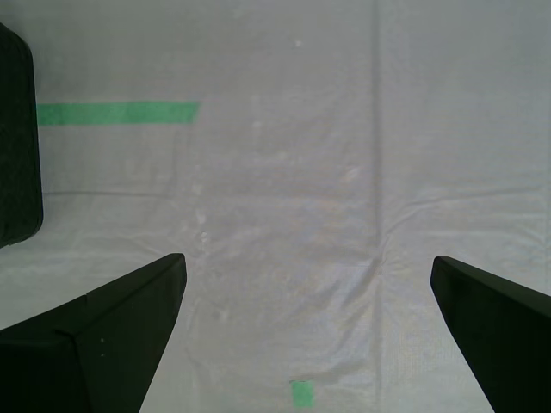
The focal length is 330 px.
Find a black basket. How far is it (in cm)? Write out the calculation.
Pixel: (21, 214)
Edge pixels: (21, 40), (21, 241)
Span in the image = 241 − 40 = 201 px
Real span ≈ 16.4 cm
Depth = focal length × real span ÷ span in the image = 330 × 16.4 ÷ 201 = 26.9 cm
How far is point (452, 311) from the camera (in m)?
0.095
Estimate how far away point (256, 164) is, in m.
0.300
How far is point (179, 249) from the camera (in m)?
0.299
